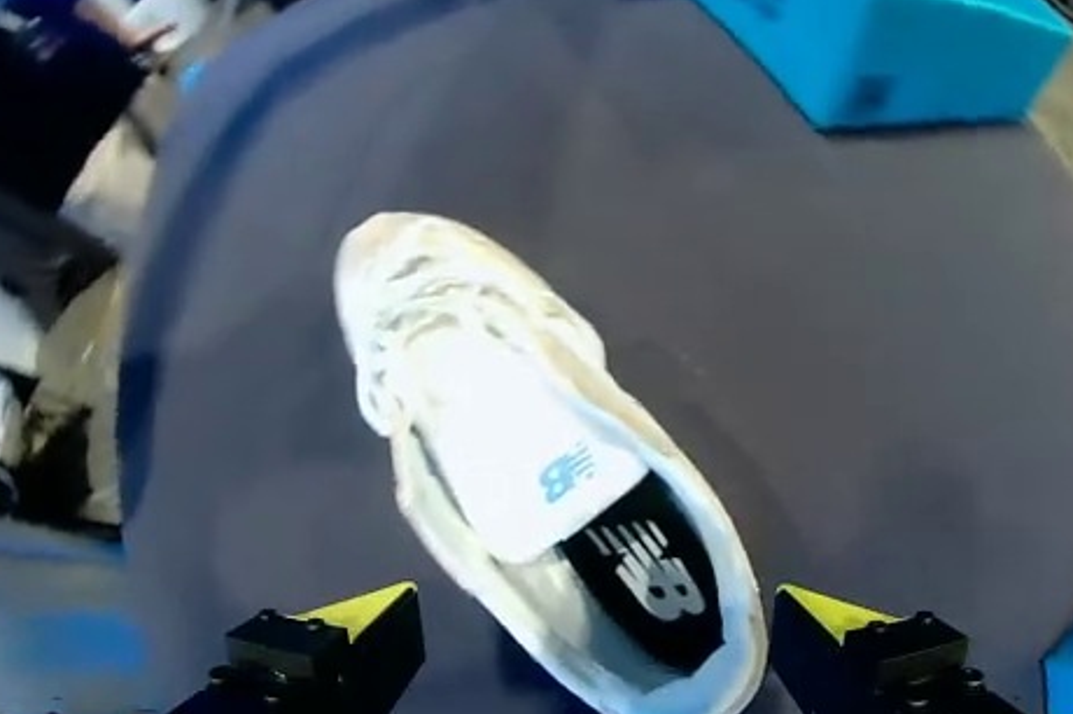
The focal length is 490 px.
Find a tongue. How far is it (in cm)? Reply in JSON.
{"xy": [528, 472], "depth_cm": 16.6}
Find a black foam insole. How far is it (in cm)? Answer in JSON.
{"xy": [642, 540], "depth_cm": 20.1}
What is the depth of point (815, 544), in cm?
23.5
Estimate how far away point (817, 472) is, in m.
0.244
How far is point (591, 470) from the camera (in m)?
0.164
